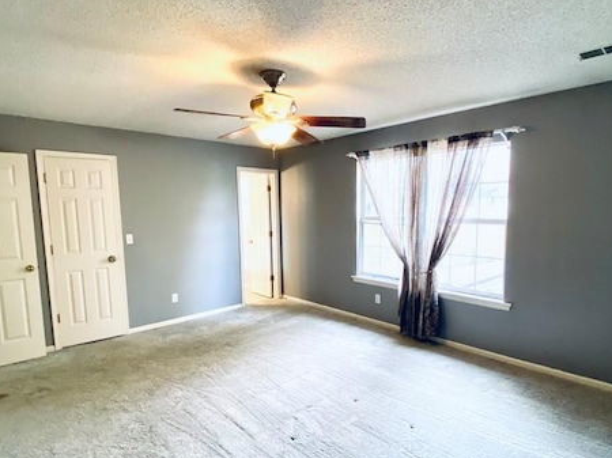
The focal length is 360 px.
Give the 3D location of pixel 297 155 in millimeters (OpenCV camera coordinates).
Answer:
(-113, -1097, 5608)

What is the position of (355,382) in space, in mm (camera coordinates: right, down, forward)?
(435, 1326, 3053)

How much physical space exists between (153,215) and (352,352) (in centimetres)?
298

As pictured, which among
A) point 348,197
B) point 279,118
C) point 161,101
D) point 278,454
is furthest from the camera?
point 348,197

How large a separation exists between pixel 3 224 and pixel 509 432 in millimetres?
4722

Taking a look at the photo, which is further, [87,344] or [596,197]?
[87,344]

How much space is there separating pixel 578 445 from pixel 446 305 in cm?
179

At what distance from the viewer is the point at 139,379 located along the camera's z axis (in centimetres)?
326

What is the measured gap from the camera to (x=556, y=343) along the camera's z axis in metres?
3.07

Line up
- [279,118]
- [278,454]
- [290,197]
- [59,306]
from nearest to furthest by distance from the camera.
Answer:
[278,454], [279,118], [59,306], [290,197]

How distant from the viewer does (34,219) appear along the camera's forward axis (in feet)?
12.8

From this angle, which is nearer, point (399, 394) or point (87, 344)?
point (399, 394)

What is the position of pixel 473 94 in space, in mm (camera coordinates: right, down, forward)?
(1468, -1160, 3157)

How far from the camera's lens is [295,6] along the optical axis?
182 centimetres

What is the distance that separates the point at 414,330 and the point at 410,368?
788mm

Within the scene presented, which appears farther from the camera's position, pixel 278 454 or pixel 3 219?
pixel 3 219

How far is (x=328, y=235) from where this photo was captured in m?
5.24

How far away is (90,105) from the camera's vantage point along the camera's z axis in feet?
11.5

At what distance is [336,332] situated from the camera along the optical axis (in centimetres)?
434

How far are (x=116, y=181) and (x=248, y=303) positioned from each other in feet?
8.33

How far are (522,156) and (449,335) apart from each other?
194 centimetres

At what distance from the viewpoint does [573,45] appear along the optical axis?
219 cm

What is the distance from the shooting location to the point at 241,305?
556 centimetres
